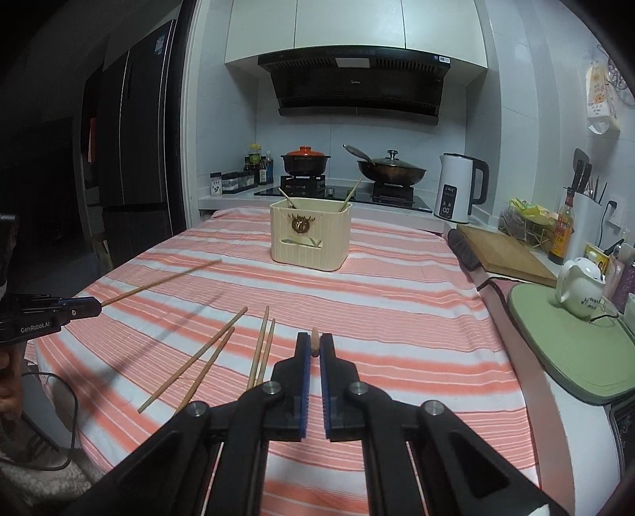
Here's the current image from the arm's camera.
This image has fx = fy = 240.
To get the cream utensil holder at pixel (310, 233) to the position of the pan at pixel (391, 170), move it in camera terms 32.3cm right, 34.4cm up and 40.9cm forward.
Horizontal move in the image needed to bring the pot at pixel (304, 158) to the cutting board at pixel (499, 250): right.
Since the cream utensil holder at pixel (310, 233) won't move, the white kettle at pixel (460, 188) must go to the left in the image to meet it.
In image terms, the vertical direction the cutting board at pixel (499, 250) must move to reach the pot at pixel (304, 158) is up.
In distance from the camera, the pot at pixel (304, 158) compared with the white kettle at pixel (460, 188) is farther.
